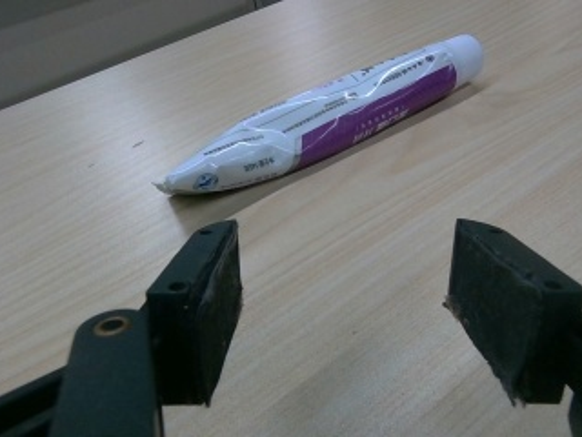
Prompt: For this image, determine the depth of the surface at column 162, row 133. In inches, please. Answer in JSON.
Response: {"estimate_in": 10.9}

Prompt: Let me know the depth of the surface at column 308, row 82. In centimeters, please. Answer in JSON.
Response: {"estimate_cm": 28.9}

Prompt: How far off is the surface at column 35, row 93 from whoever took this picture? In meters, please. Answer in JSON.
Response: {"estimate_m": 1.386}

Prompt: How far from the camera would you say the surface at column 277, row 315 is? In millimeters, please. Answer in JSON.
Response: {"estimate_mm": 147}

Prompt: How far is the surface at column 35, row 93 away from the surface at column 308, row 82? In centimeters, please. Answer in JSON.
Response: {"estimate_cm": 144.3}

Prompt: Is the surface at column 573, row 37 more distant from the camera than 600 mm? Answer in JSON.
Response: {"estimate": false}

